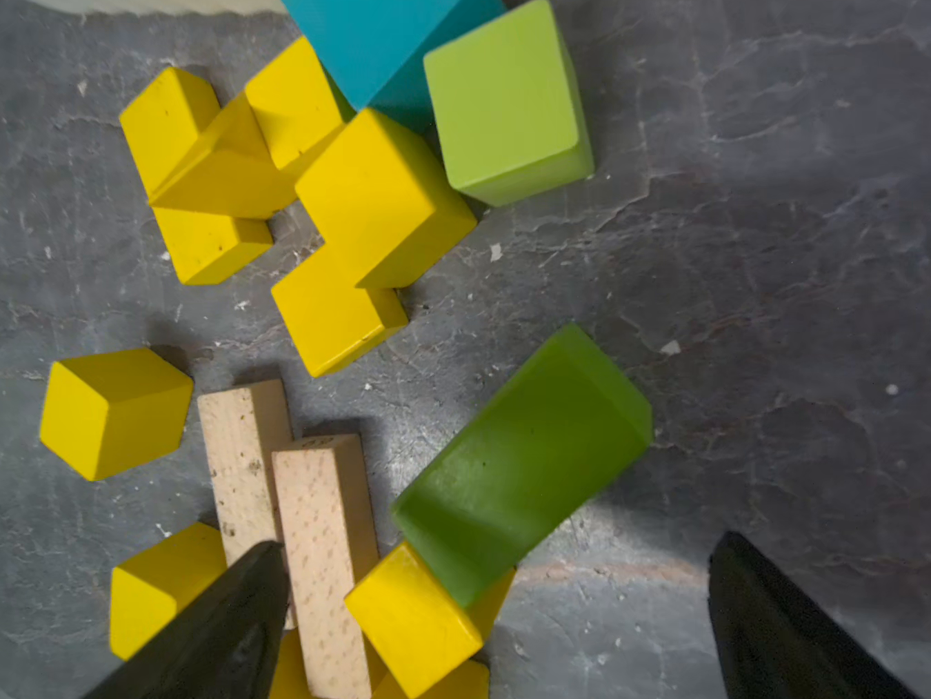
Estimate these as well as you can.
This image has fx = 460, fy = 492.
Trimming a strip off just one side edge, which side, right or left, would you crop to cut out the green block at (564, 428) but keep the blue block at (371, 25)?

right

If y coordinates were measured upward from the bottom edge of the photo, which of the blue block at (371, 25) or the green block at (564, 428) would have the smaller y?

the green block

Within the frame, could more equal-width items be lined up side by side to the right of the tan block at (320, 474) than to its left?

yes

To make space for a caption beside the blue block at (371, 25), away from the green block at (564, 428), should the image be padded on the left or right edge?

left

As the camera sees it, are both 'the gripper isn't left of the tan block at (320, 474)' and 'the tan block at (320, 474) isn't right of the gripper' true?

yes

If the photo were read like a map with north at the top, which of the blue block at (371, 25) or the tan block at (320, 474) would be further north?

the blue block

